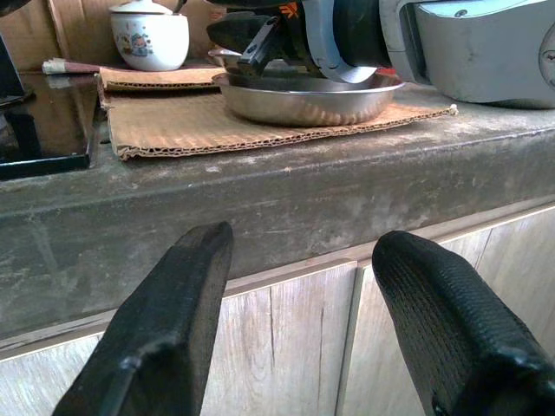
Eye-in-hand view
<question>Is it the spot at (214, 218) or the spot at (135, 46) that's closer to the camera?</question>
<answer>It's the spot at (214, 218).</answer>
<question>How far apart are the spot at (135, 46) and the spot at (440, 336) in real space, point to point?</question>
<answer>I'd say 61.9 centimeters.</answer>
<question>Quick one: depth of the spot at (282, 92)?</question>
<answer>25.1 centimeters, roughly.</answer>
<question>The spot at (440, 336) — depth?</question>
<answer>I'd estimate 6.7 centimeters.</answer>
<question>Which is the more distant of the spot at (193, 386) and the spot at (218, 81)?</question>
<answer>The farther one is the spot at (218, 81).</answer>
